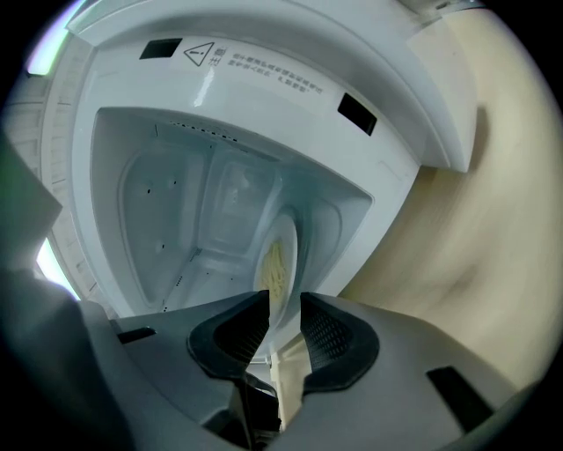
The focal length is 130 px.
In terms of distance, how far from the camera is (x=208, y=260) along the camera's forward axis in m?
0.32

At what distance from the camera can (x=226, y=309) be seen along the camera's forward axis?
68mm

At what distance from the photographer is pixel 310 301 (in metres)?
0.09

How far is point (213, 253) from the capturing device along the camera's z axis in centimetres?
34.1

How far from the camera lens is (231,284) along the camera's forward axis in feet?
0.99

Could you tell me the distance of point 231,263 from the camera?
34.7 cm

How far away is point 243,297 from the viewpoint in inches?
3.45

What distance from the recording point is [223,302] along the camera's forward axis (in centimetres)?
7.6

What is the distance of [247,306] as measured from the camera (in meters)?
0.08
